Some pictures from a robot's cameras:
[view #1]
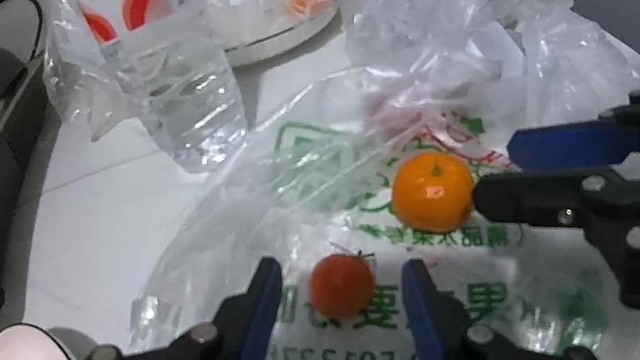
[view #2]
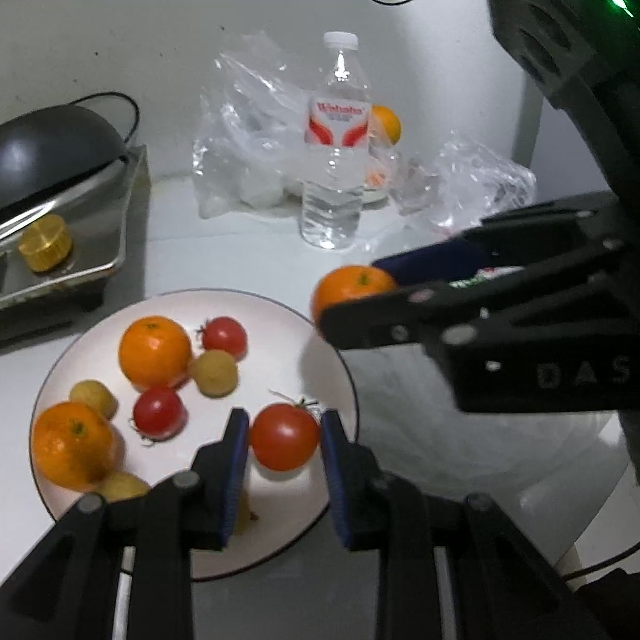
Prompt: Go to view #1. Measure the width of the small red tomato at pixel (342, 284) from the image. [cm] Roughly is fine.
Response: 3

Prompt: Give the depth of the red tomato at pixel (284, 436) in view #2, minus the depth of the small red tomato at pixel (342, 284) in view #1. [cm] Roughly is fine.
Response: -2

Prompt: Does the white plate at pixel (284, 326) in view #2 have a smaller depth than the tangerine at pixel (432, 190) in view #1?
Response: no

